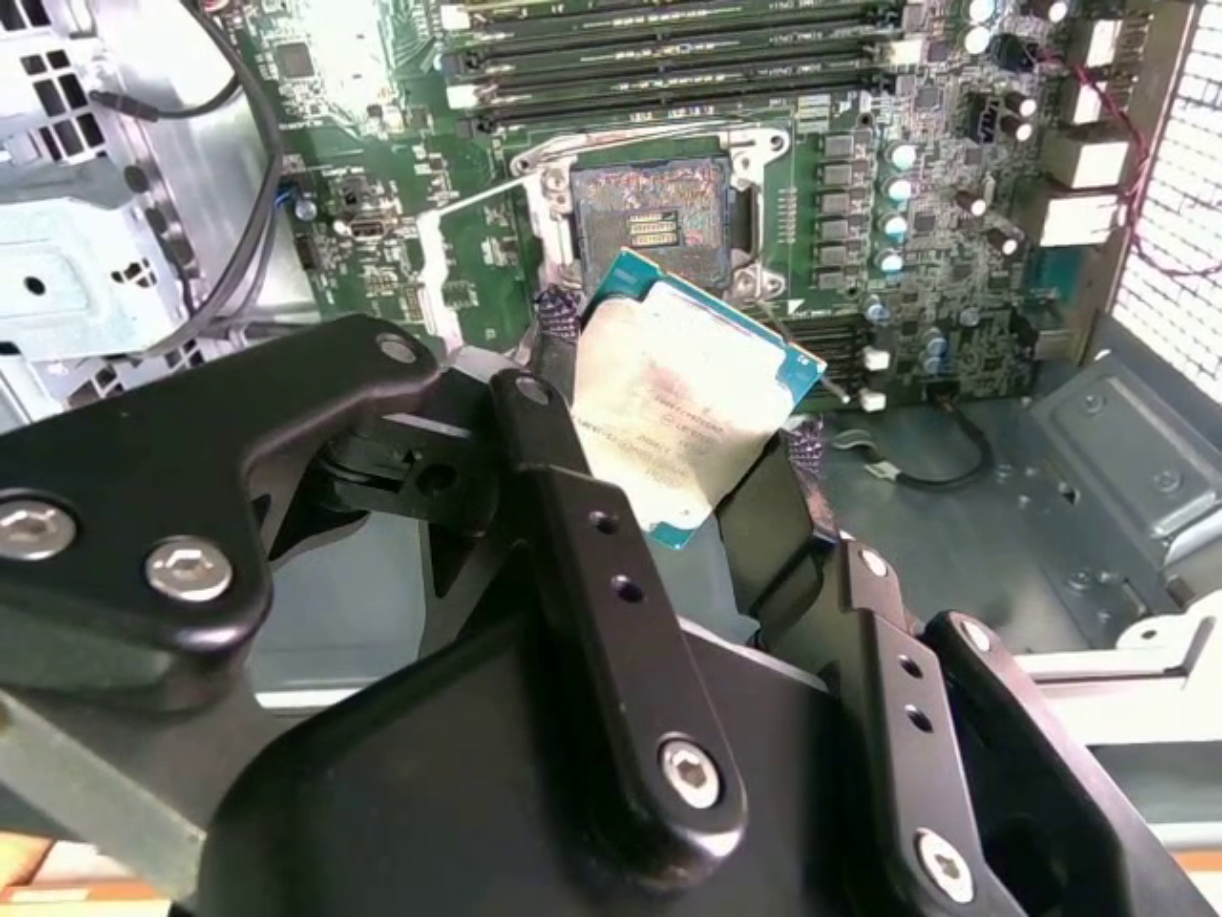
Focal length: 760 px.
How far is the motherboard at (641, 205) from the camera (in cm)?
27.5
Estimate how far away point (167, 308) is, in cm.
23.4
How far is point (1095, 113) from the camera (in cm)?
25.3
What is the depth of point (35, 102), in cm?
25.5
